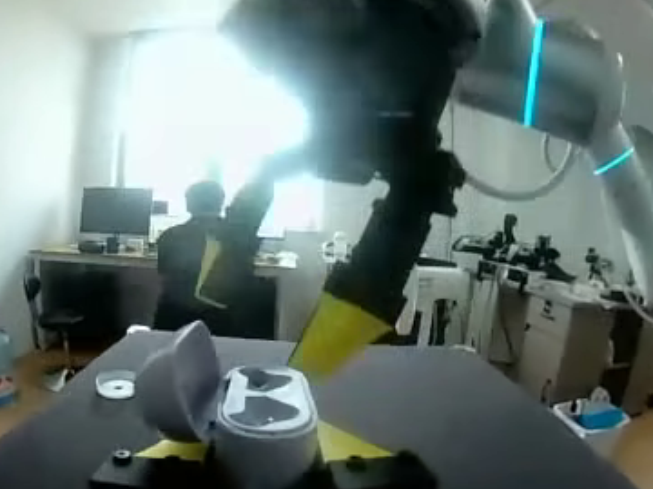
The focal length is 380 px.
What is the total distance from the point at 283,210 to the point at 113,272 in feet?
4.280

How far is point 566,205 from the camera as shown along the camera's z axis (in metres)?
2.716

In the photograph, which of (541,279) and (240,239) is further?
(541,279)

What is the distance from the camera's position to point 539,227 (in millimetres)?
2741

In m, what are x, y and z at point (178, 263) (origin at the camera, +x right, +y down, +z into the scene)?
(-0.679, 0.083, 1.670)

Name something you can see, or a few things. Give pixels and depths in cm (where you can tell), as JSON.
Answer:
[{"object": "case", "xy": [263, 444], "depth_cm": 7.3}, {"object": "lid", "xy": [176, 377]}]

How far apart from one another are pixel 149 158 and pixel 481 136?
8.517 ft

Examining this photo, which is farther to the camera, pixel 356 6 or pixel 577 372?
pixel 577 372

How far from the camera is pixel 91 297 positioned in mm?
2336

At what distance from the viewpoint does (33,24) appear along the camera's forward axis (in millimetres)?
1561

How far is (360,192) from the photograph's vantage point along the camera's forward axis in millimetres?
2835

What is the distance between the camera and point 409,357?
0.665 metres

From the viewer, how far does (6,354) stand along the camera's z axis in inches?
50.51

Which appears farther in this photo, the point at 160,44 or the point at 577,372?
the point at 160,44

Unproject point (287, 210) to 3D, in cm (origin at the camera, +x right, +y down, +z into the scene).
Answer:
(-27.9, -24.4, 275.5)

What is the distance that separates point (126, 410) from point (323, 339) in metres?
0.354

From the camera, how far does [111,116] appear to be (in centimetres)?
255.1

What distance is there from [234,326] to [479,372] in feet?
4.298
